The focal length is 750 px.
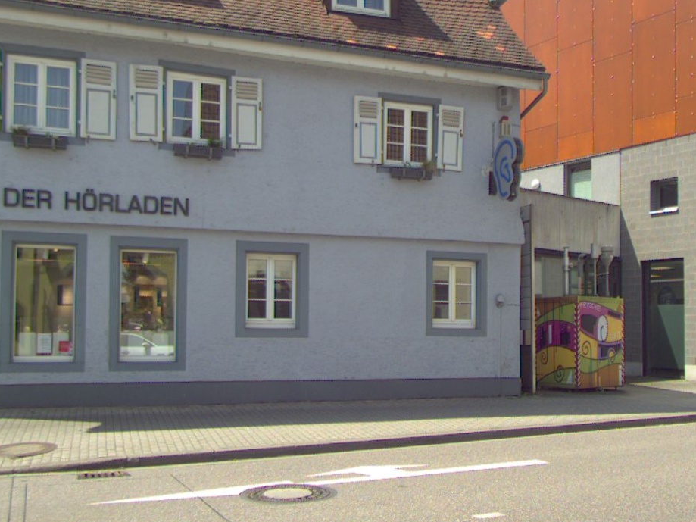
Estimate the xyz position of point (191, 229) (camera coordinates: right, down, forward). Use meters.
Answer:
(-2.56, -0.48, 12.18)

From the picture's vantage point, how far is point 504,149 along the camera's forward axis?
13.5 m

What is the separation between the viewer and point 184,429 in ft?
32.2

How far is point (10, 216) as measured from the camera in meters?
11.2

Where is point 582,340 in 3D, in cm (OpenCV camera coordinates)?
(482, 158, 1529)

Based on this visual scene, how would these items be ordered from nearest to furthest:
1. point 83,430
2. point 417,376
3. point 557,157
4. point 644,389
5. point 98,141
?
point 83,430 → point 98,141 → point 417,376 → point 644,389 → point 557,157

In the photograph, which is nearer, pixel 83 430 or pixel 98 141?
pixel 83 430

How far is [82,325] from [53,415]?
1.65 meters

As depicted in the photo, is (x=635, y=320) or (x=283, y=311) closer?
(x=283, y=311)

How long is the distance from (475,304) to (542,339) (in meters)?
2.58

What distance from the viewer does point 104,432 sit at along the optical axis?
938cm

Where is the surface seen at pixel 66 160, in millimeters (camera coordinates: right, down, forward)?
(-4330, -1461, 11511)

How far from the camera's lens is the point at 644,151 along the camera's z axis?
20000 millimetres

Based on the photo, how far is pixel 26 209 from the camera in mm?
11272

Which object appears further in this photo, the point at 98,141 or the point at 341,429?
the point at 98,141

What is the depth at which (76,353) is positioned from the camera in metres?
11.5

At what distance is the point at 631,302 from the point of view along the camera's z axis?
789 inches

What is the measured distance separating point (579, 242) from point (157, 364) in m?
12.1

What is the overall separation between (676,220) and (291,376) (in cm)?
1183

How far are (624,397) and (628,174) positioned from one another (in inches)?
336

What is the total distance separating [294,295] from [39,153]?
4.56m

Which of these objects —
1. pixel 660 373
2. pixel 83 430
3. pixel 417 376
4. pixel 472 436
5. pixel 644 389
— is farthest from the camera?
pixel 660 373

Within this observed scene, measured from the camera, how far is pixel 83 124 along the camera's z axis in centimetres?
1157
